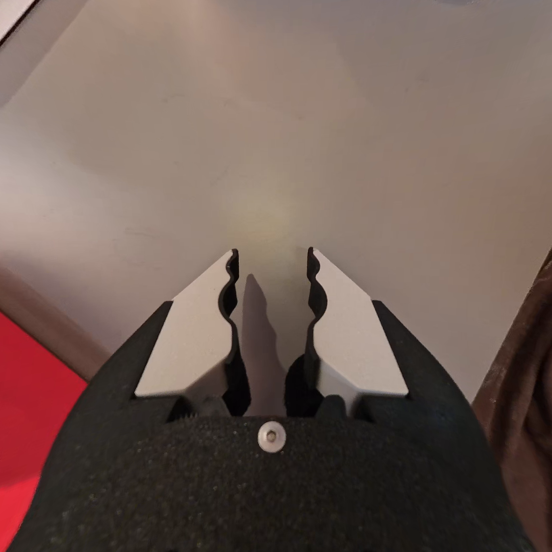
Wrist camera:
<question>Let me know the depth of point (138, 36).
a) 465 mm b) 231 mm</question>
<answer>b</answer>
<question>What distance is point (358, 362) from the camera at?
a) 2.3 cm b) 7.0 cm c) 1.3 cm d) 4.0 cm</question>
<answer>b</answer>
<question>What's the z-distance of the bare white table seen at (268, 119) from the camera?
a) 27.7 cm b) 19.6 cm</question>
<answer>b</answer>
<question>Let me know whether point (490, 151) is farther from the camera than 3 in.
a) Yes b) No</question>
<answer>a</answer>
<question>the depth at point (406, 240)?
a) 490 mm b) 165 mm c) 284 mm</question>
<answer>b</answer>
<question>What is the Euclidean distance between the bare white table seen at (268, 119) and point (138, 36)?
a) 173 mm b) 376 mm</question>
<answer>a</answer>
